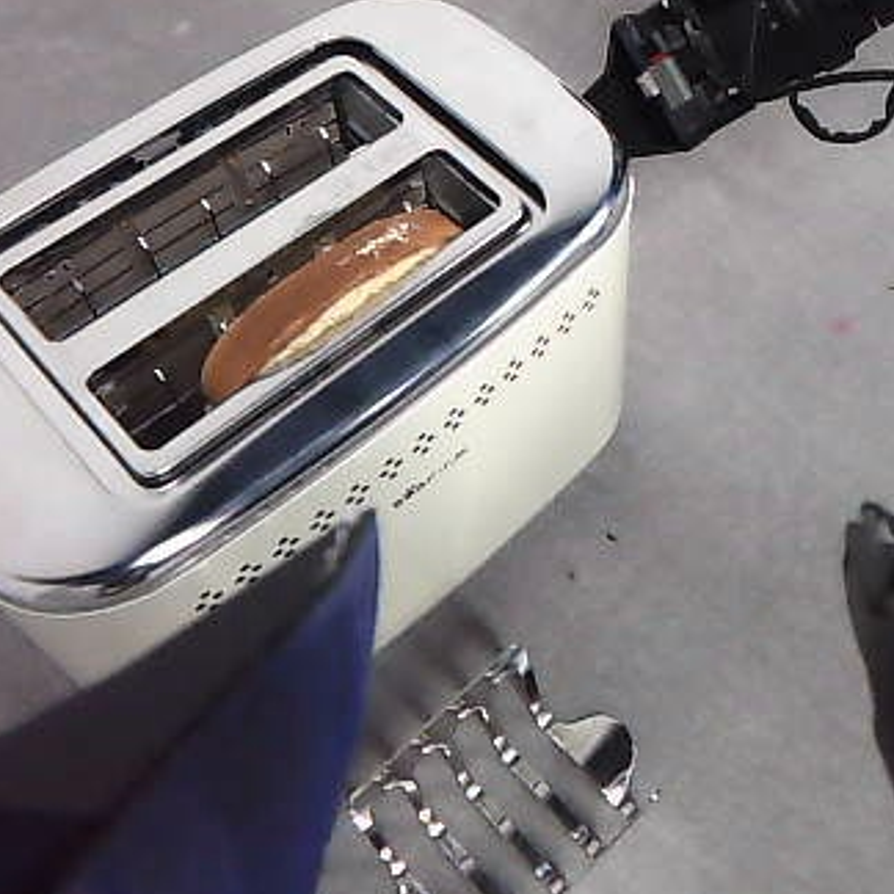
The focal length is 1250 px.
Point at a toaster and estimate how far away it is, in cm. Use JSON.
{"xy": [23, 362], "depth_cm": 38.7}
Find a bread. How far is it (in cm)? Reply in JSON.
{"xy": [365, 260], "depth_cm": 41.5}
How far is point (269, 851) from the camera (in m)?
0.10
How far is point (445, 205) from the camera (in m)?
0.45
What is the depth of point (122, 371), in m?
0.39
